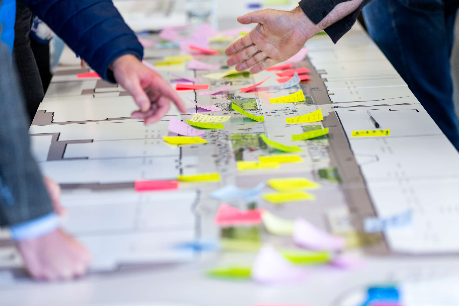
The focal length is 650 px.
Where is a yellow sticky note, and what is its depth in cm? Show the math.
Pixel: (287, 197)
Edges: (263, 197), (314, 196)
Apparent span = √((314 − 263)² + (197 − 196)²) = 51 px
Actual span ≈ 8.4 cm
Distance = focal length × actual span ÷ apparent span = 650 × 8.4 ÷ 51 = 107.1 cm
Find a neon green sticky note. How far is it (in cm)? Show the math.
Pixel: (306, 256)
Edges: (282, 255), (331, 258)
Apparent span = √((331 − 282)² + (258 − 255)²) = 49 px
Actual span ≈ 7.2 cm
Distance = focal length × actual span ÷ apparent span = 650 × 7.2 ÷ 49 = 95.5 cm
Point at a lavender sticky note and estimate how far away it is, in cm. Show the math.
Pixel: (183, 128)
Edges: (169, 123), (203, 135)
Apparent span = √((203 − 169)² + (135 − 123)²) = 36 px
Actual span ≈ 7.3 cm
Distance = focal length × actual span ÷ apparent span = 650 × 7.3 ÷ 36 = 131.8 cm
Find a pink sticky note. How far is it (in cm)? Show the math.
Pixel: (275, 268)
Edges: (254, 261), (304, 278)
Apparent span = √((304 − 254)² + (278 − 261)²) = 53 px
Actual span ≈ 7.6 cm
Distance = focal length × actual span ÷ apparent span = 650 × 7.6 ÷ 53 = 93.2 cm
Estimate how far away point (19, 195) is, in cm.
91.2
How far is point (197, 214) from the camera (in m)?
1.035
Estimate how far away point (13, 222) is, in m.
0.911
